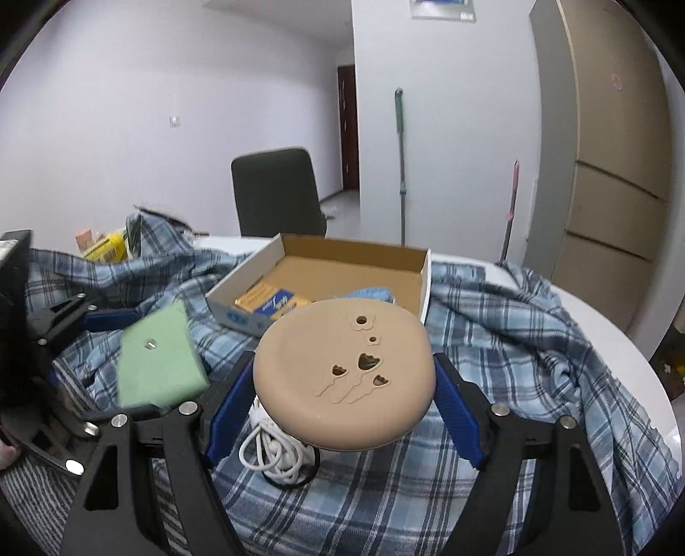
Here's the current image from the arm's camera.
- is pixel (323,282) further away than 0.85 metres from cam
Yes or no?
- no
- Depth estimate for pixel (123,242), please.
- 0.333 metres
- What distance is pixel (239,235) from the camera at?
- 2.290 metres
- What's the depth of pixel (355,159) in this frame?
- 3.810 metres
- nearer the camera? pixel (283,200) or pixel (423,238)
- pixel (283,200)
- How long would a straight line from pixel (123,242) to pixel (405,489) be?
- 0.508 metres
